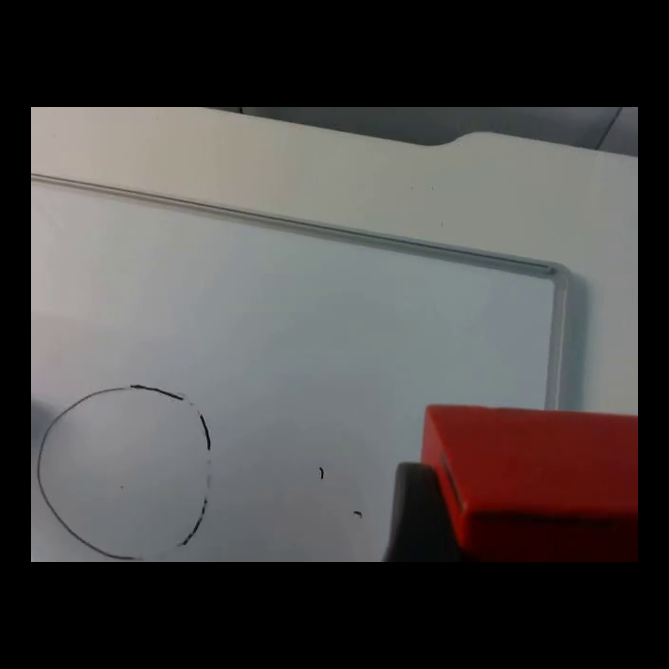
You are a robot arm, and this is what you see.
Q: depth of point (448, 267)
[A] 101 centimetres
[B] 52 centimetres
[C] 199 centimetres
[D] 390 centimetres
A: B
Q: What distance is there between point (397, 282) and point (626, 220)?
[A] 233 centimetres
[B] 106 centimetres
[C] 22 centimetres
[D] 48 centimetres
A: C
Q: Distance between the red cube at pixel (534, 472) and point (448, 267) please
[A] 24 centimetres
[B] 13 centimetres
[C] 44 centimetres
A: C
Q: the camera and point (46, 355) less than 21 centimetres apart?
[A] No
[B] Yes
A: A
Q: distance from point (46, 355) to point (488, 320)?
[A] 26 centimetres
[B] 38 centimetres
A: B
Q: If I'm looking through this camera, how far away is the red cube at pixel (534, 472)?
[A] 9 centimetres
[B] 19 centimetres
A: A
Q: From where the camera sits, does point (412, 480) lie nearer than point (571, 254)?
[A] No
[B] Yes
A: B
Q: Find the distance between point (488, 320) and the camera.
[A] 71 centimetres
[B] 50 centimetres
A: B
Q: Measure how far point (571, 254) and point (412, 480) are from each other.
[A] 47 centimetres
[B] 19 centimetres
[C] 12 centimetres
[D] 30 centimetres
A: A
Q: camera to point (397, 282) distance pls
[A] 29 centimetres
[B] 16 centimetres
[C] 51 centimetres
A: C
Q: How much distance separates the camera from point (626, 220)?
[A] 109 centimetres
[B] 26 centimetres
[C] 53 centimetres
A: C
